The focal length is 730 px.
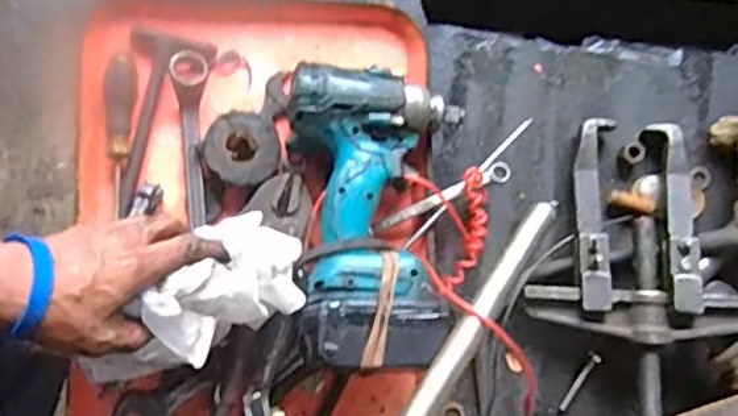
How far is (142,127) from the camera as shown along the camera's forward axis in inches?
24.16

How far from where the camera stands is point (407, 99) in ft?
1.999

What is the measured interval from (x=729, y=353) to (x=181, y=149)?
50.3 cm

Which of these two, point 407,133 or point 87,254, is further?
point 407,133

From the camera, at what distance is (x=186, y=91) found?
62.7cm

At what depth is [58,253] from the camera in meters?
0.462

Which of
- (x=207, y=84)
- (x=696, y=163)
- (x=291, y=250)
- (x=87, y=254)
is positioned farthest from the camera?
(x=696, y=163)

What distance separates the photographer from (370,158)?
597mm

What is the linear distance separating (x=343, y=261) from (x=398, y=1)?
0.850ft

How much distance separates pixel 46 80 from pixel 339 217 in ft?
3.116

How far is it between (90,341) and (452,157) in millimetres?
356

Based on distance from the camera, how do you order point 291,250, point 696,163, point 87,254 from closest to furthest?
1. point 87,254
2. point 291,250
3. point 696,163

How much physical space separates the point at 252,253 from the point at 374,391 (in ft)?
0.564

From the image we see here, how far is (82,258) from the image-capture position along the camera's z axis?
46.3 cm

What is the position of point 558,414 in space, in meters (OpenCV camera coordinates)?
(0.170, 0.185, 0.658)

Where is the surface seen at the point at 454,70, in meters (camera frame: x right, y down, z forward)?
(0.079, -0.128, 0.683)

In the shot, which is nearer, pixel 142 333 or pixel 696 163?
pixel 142 333

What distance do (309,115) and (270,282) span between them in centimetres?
14.1

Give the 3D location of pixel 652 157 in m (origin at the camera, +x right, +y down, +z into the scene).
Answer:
(0.266, -0.048, 0.688)

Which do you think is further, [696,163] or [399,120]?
[696,163]

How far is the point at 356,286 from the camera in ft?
1.786

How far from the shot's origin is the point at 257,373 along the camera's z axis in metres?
0.590

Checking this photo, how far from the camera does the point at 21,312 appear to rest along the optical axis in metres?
0.433
